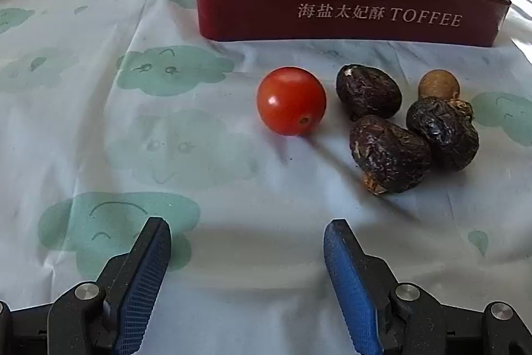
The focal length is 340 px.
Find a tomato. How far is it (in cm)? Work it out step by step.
Pixel: (291, 101)
Opposite edges: (256, 101), (327, 101)
Span in pixels = 327 − 256 = 71 px
Actual span ≈ 3.1 cm
Depth = focal length × actual span / span in pixels = 340 × 3.1 / 71 = 14.8 cm
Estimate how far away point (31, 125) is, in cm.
15.8
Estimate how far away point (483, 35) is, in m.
0.207
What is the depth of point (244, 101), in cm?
17.0
